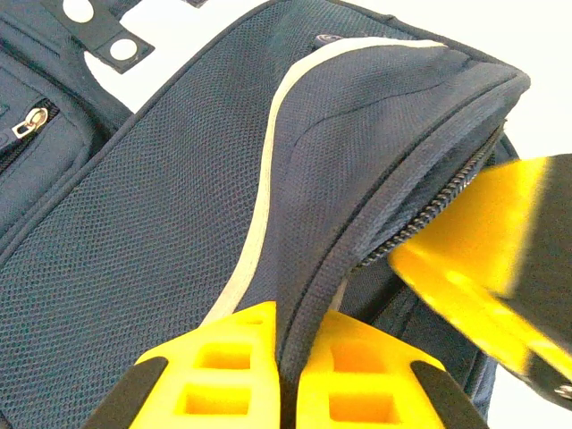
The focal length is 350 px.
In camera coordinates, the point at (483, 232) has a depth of 8.7 cm.
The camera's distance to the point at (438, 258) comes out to 9.6 cm.
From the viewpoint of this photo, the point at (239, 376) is 5.9 cm away.
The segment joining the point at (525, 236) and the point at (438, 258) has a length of 2.2 cm.
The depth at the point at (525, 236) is 7.9 cm.
